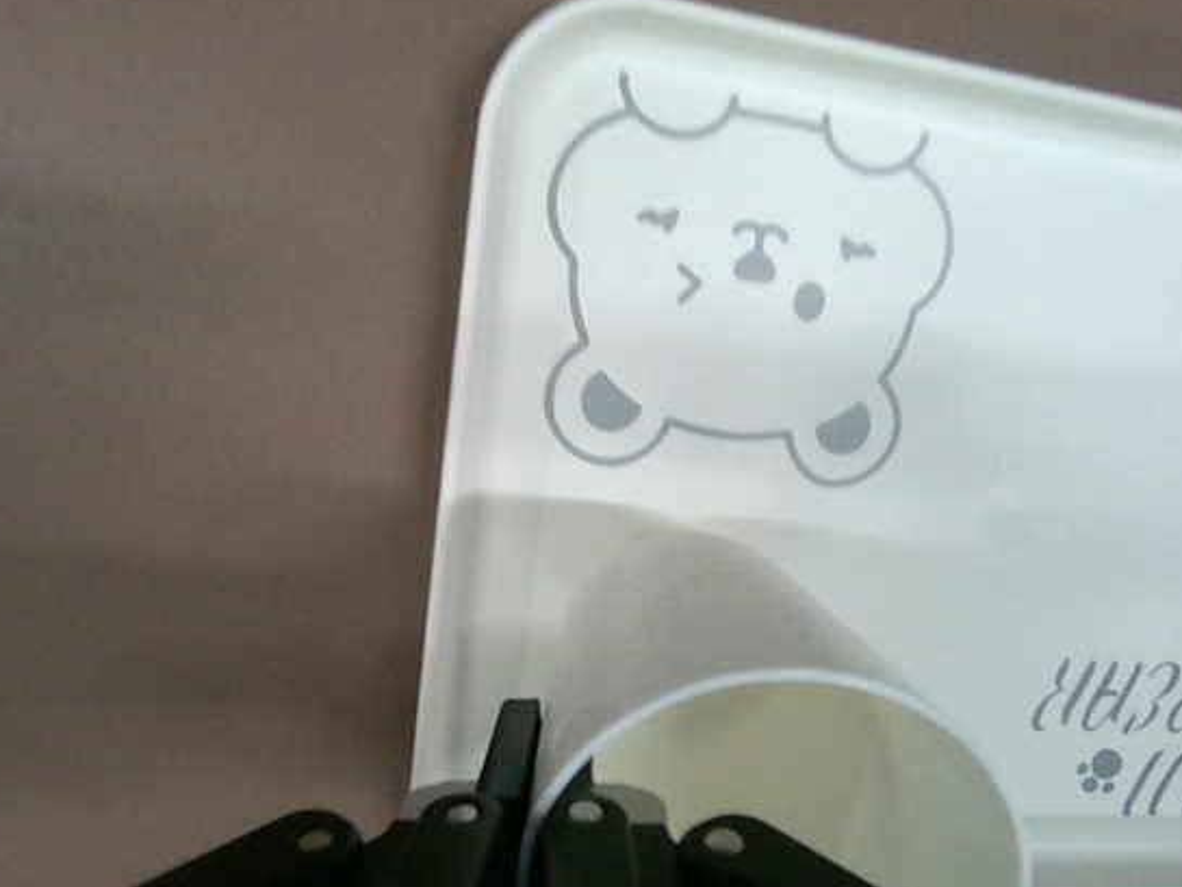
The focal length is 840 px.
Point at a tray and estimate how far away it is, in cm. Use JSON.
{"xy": [916, 324], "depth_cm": 21.4}
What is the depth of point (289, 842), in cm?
11.1
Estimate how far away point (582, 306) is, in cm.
19.6
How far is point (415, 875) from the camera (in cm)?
10.3
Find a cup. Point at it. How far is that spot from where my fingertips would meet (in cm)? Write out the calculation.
Where the fingertips would meet: pixel (544, 780), depth ≈ 16.4 cm
Cup: pixel (708, 686), depth ≈ 11.9 cm
Ahead = object depth - fingertip depth = 11.9 - 16.4 = -4.5 cm
Right of the fingertips ≈ 2.6 cm
Down from the fingertips ≈ -3.0 cm
Distance = √(ahead² + right² + down²) = √((-4.5)² + 2.6² + (-3.0)²) = 6.0 cm
